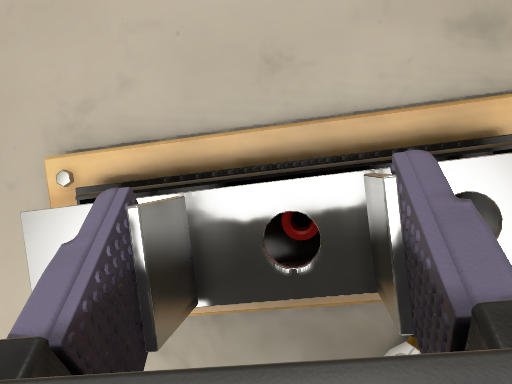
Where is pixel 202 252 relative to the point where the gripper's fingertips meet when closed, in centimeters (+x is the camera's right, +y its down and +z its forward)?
(-2.4, 1.5, 3.0)

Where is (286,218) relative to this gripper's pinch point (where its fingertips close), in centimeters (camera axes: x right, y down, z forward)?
(1.2, 0.5, 7.7)

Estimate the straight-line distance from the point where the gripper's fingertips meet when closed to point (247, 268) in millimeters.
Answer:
35

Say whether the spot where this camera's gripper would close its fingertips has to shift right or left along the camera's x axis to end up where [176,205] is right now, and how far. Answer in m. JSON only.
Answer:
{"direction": "left", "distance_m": 0.031}

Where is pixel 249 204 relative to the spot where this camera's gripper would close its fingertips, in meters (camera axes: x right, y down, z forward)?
(-0.006, -0.004, 0.027)

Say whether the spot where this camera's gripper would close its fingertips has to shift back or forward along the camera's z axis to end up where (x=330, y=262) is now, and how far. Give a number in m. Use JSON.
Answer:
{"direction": "forward", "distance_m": 0.024}

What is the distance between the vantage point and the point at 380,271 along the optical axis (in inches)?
5.29

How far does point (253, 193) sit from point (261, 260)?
0.082 feet

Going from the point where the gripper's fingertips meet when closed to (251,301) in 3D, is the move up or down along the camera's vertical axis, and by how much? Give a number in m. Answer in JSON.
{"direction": "down", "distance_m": 0.033}

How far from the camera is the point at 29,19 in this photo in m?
0.265

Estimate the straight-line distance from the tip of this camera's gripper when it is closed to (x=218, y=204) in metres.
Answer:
0.033

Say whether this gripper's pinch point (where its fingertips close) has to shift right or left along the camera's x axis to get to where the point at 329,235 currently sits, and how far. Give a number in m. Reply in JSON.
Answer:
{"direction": "right", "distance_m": 0.023}

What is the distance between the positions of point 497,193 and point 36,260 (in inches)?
6.87

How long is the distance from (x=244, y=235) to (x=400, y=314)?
66mm

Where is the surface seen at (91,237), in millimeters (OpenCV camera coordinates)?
(-42, 12, 108)

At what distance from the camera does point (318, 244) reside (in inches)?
8.78

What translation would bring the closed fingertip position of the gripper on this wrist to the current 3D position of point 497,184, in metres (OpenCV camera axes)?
(0.079, -0.011, 0.015)

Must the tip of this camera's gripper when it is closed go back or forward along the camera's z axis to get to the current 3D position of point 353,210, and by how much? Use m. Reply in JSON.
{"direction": "forward", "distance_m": 0.022}

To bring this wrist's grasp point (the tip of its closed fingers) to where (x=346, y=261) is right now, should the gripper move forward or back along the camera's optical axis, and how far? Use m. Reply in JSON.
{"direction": "forward", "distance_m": 0.023}

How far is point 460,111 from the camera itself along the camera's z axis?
213 millimetres
